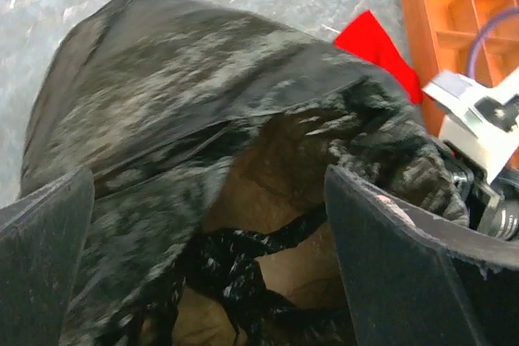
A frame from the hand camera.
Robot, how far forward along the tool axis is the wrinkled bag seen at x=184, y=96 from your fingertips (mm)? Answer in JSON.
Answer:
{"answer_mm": 47}
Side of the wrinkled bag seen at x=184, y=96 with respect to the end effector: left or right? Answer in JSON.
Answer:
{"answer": "left"}
